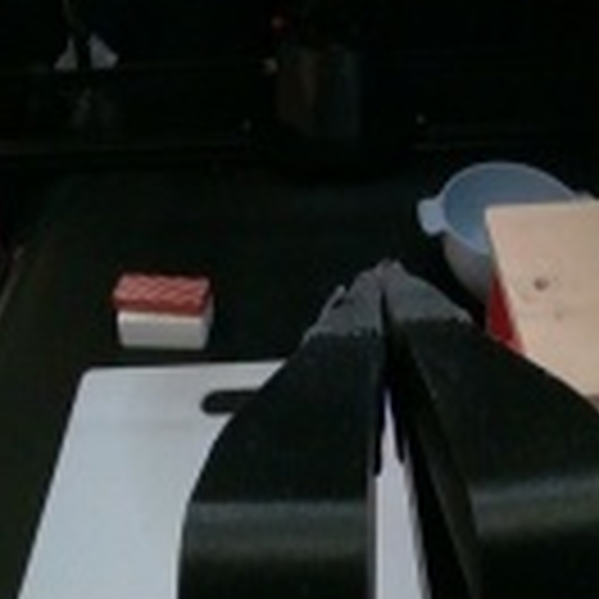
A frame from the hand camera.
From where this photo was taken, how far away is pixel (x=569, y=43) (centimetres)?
Around 88.5 centimetres.
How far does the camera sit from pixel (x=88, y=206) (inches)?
Around 29.3 inches.
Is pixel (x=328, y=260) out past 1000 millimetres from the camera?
No.
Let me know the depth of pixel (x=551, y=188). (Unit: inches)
Around 25.6 inches.
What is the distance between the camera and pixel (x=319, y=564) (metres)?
Around 0.073 metres.
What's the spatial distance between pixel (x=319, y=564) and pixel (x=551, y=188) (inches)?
Around 24.8 inches.
